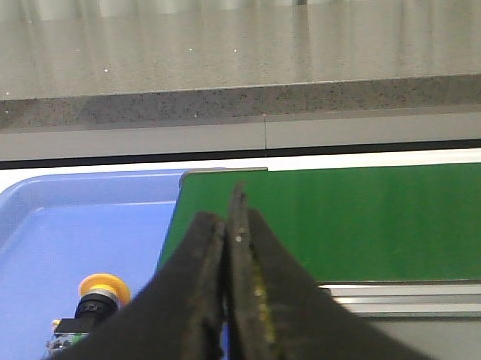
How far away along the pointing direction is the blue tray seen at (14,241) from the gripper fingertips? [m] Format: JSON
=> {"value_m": 0.31}
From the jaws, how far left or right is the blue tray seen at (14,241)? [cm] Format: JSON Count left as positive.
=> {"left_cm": 20}
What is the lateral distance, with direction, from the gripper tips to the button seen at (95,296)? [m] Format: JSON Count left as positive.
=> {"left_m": 0.09}
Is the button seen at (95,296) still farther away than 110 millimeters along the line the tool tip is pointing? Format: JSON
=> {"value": true}
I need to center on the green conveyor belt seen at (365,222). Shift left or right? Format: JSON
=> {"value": "right"}
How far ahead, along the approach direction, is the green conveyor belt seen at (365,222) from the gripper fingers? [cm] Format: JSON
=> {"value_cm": 21}
